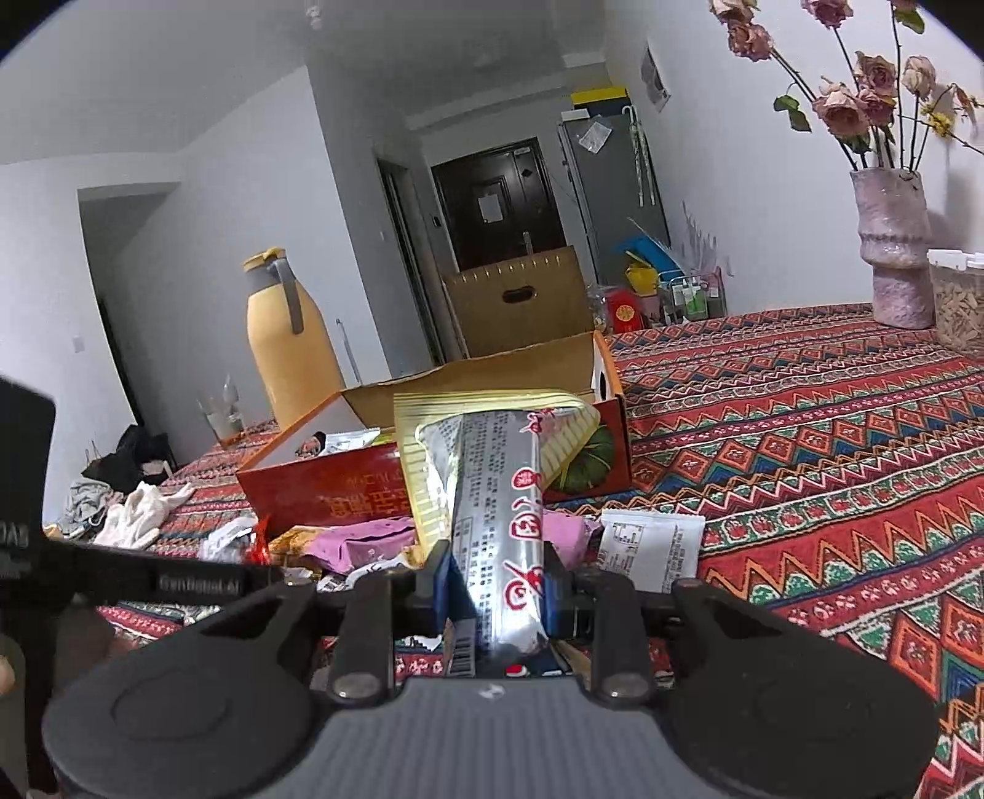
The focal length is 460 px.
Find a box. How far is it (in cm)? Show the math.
Location: (527, 300)
Edge pixels: (455, 318), (584, 287)
Size in the image = √((584 - 455)² + (318 - 287)²) = 133 px
Actual size ≈ 38.0 cm
Depth = focal length · actual size / size in the image = 460 · 38.0 / 133 = 131.4 cm
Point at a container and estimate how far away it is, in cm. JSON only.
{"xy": [285, 326], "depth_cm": 66.7}
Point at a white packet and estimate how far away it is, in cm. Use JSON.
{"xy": [647, 547], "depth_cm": 23.4}
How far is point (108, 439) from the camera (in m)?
2.031
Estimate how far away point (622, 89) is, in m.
2.407
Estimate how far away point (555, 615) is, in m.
0.097
